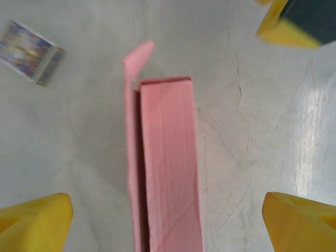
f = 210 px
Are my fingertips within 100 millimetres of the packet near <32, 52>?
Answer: No
